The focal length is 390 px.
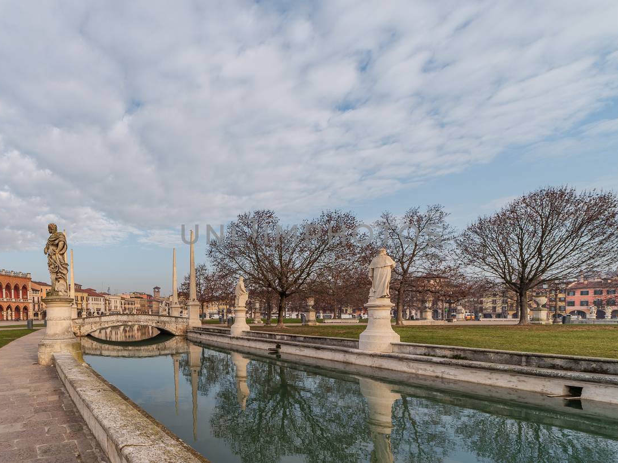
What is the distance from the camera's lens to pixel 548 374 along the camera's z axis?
30.7 ft

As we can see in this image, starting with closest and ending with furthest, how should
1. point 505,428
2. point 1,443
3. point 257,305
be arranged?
point 1,443
point 505,428
point 257,305

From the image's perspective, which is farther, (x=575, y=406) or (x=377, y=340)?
(x=377, y=340)

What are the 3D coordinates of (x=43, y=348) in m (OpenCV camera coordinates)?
(-8.08, 3.57, 11.72)

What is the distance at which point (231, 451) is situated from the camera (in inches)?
282

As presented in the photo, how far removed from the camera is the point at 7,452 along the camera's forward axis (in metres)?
4.56

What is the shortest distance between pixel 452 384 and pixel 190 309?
26.8 m

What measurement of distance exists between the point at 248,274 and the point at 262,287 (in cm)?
193

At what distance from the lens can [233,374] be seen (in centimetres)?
1553

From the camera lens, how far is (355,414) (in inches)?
351

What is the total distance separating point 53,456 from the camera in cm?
440

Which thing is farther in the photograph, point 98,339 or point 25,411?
point 98,339

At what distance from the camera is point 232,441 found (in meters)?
7.74

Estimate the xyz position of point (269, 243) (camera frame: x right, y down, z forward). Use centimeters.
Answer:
(-340, 109, 3303)

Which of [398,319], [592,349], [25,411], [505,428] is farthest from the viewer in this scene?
[398,319]

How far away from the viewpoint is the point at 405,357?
12.9m

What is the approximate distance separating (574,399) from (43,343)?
14587mm

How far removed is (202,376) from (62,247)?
7080 mm

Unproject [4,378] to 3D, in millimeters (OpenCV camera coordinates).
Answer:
(-7435, 3598, 9419)

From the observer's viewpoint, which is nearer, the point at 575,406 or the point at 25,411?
the point at 25,411

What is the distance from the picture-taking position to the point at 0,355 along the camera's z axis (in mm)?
14395

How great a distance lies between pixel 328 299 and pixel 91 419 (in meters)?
32.1

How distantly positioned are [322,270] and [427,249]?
8975mm
